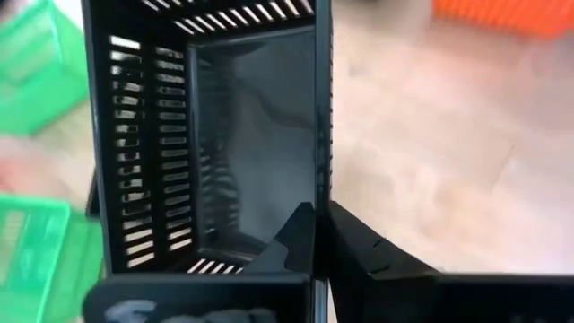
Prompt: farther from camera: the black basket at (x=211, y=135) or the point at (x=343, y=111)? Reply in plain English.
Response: The point at (x=343, y=111) is the farther one.

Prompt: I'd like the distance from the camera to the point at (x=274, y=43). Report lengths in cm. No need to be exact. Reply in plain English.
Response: Estimated at 15 centimeters.

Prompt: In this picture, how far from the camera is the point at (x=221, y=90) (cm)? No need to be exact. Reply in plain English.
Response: Roughly 16 centimeters from the viewpoint.

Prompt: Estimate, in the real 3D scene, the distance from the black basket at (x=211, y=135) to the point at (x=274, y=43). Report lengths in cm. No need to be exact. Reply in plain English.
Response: Best guess: 6 centimeters.

